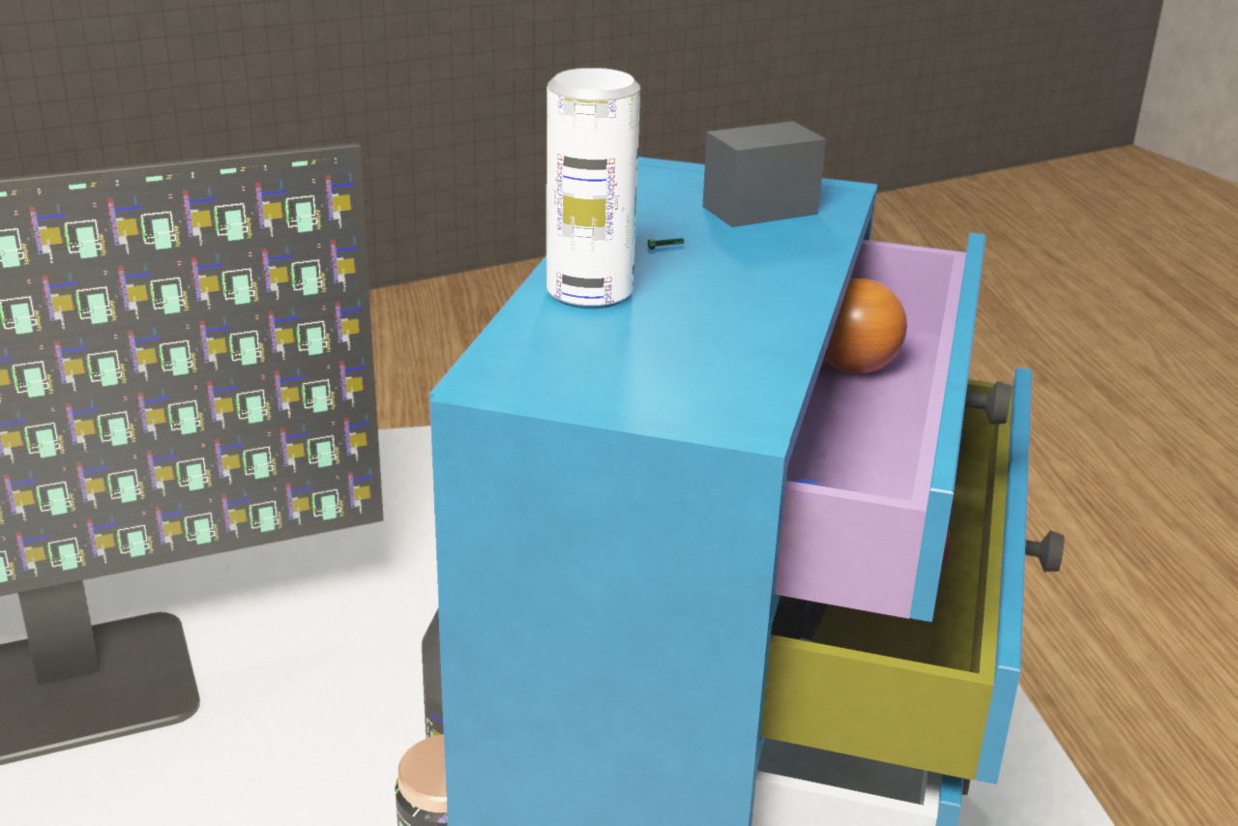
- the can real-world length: 14.0 centimeters
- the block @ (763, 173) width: 8.3 centimeters
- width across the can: 5.1 centimeters
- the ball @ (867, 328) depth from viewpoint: 96.3 centimeters
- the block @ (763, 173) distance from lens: 96.8 centimeters
